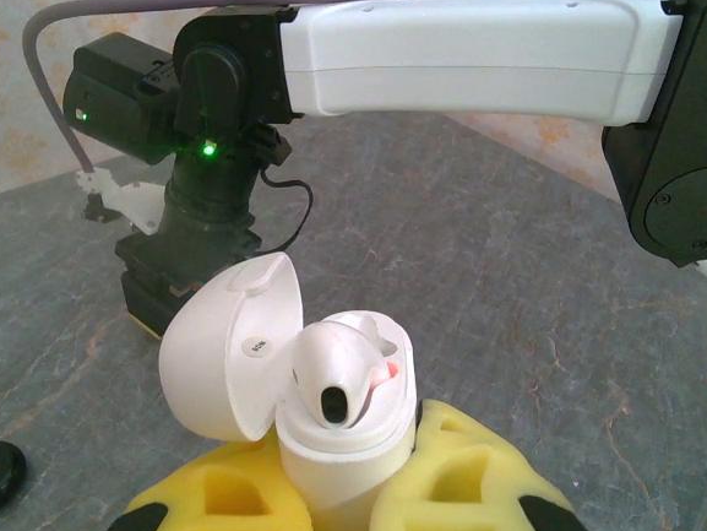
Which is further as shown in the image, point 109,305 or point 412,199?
point 412,199

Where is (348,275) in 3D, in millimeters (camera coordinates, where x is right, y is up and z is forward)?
(-5, -10, 513)

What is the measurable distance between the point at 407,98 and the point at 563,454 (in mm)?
312

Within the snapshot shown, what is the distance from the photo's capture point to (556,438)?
0.402 metres

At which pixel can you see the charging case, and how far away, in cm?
(342, 459), 6.3 cm

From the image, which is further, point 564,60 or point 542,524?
point 564,60

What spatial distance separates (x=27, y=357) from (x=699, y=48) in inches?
19.09

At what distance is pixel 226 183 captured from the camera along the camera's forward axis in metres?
0.316

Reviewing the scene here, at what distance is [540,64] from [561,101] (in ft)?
0.067

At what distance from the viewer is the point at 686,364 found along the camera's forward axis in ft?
1.570

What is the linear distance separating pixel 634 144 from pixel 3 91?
1.955ft

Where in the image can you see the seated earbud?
(344, 378)

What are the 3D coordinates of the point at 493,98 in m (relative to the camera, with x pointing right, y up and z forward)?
(0.069, 0.082, 0.238)

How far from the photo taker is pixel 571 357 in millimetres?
468

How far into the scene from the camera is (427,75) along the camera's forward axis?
23.9 centimetres

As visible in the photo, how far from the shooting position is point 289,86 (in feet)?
0.835

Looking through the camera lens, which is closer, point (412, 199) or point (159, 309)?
point (159, 309)

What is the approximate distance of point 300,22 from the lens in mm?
236

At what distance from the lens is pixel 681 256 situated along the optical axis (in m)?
0.249

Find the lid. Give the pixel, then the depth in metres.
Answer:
(228, 359), 0.063 metres
